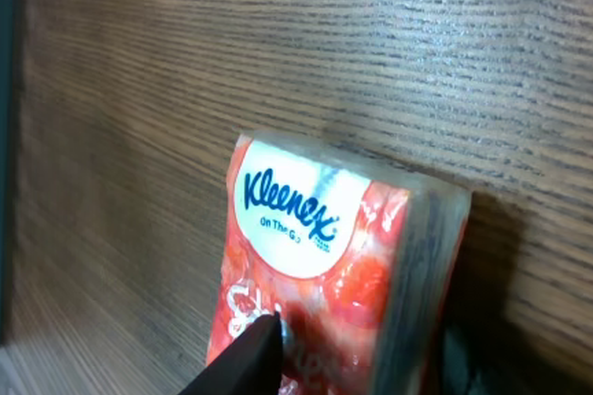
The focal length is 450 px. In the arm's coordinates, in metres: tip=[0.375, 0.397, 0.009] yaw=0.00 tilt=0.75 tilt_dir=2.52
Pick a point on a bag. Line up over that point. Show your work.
Bag: pixel (346, 222)
Where the gripper would land: (358, 336)
Offset right in the picture ≈ 0.006 m, after correcting for the viewing angle (in raw pixels, the point is left of the landing spot)
Offset up in the picture ≈ 0.026 m
Picture right, in the arm's axes = (cos(yaw), sin(yaw)) = (cos(0.00), sin(0.00)) = (1.000, 0.000)
Picture up, in the arm's axes = (-sin(yaw), cos(yaw)) = (0.000, 1.000)
Move = offset right × picture right + offset up × picture up = 0.006 × (1.000, 0.000) + 0.026 × (0.000, 1.000) = (0.006, 0.026) m
Target = tip + move = (0.375, 0.397) + (0.006, 0.026) = (0.381, 0.423) m
Length of the move = √(0.006² + 0.026²) = 0.027 m
Lined up before moving (within 0.02 m)? 0.027 ≥ 0.02, so no
